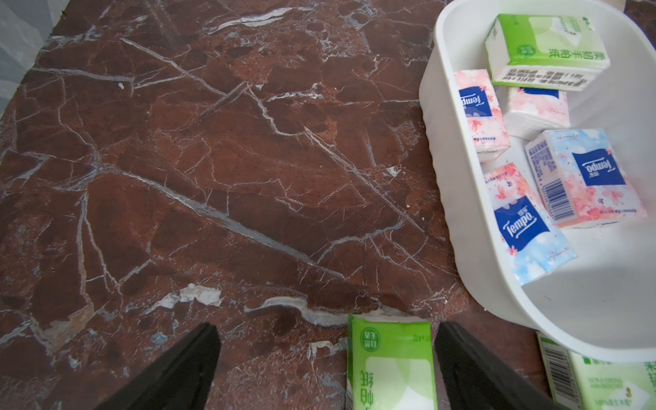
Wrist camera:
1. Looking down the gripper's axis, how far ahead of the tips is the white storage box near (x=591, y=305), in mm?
57 mm.
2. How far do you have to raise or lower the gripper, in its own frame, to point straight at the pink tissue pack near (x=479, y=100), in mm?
Up by 73 mm.
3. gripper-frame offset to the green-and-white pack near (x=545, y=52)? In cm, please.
Right by 16.7 cm, then up by 10.5 cm, then forward by 14.3 cm.
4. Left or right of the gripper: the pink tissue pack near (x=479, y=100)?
Right.
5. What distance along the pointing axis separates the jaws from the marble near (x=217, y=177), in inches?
5.0 in.
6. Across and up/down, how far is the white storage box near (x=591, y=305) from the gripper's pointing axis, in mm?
Right by 196 mm, then down by 52 mm.
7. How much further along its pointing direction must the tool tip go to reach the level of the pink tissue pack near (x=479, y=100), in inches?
5.8 in.
